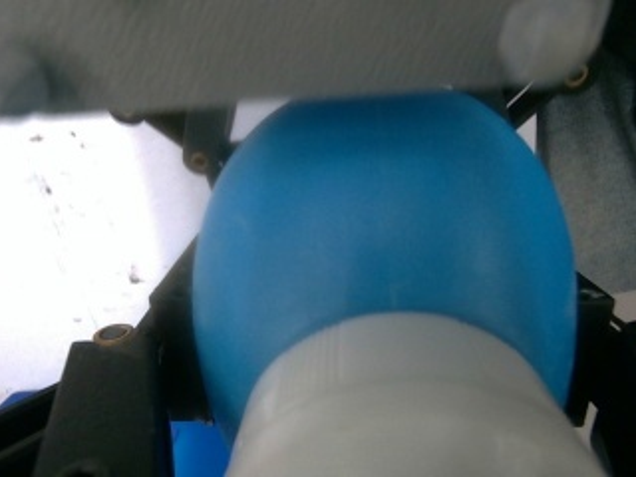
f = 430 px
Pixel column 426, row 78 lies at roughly 0.064m from the camera.
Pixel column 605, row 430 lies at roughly 0.079m from the camera.
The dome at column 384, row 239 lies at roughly 0.073m from the camera.
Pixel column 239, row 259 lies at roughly 0.078m from the camera.
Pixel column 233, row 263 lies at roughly 0.078m from the camera.
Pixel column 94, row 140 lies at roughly 0.255m from the camera.
